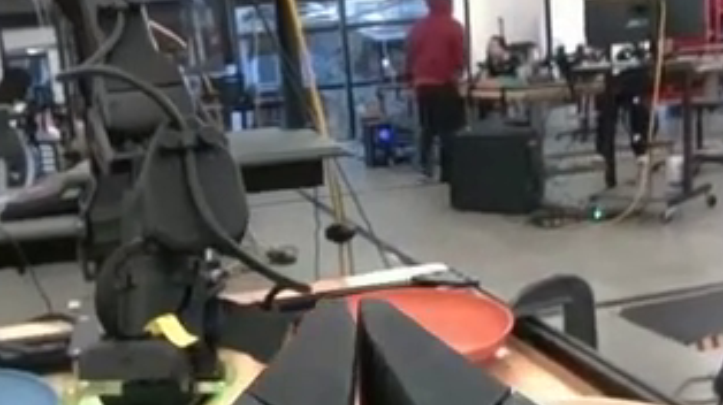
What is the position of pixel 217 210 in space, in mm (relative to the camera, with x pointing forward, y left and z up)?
(425, 84, -5)

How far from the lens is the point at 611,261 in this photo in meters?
3.803

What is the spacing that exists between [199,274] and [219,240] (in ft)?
0.241

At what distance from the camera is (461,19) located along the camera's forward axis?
5.943 m

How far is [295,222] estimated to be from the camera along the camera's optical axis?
4360 mm

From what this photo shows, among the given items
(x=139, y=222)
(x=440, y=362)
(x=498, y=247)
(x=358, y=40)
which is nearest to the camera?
(x=440, y=362)

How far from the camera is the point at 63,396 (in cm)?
65.5

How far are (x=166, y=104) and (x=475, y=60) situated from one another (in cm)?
563.5

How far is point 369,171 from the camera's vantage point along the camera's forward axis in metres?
6.088

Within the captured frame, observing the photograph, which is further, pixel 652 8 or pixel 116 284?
pixel 652 8

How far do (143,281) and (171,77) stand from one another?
0.495 feet

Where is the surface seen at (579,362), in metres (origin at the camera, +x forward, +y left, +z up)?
(0.642, -0.180, -0.134)

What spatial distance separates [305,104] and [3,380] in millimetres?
1065

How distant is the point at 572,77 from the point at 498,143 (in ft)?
2.056

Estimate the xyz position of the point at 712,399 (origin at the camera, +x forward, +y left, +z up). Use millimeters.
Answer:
(2371, -1063, -600)

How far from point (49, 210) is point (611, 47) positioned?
3.915 meters

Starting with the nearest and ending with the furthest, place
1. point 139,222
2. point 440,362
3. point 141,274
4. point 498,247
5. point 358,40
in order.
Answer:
point 440,362, point 139,222, point 141,274, point 498,247, point 358,40

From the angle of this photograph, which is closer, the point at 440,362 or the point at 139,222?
the point at 440,362

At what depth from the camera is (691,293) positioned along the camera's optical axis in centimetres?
326.7

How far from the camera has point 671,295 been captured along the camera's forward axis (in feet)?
10.769

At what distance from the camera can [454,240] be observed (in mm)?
4361

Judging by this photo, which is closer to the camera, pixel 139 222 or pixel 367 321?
pixel 367 321

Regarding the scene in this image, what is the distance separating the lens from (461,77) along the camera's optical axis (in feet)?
18.637
